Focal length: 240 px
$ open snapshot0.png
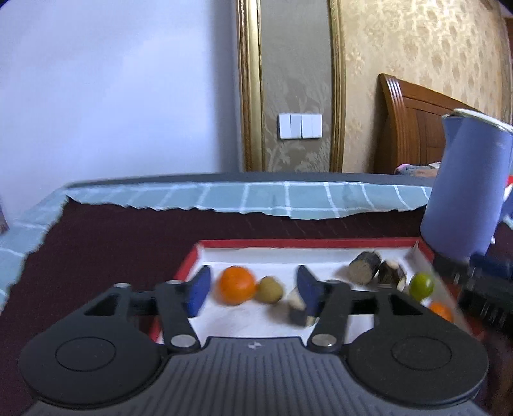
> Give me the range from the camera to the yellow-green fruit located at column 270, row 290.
roughly 24.4cm
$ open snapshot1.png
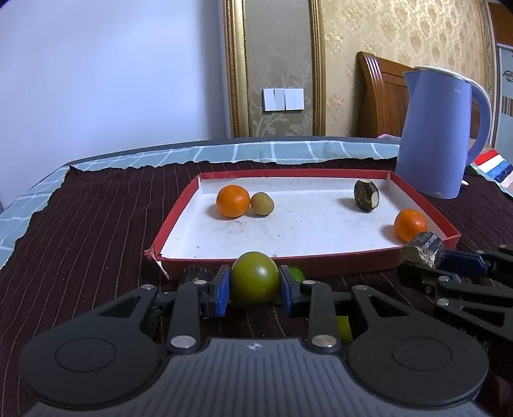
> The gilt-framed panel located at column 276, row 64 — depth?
roughly 79.2cm
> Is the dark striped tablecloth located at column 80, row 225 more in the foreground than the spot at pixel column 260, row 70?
yes
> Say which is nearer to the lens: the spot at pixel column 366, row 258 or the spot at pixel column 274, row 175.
the spot at pixel column 366, row 258
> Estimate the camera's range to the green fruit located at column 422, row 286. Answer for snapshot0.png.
roughly 21.9cm
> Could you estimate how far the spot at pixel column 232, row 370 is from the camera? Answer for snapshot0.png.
roughly 4.9cm
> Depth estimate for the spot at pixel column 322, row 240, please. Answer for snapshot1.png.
roughly 25.8cm
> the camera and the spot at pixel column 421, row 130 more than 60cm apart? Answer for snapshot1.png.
no
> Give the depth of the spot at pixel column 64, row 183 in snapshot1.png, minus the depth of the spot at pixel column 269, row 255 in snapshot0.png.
15.8cm
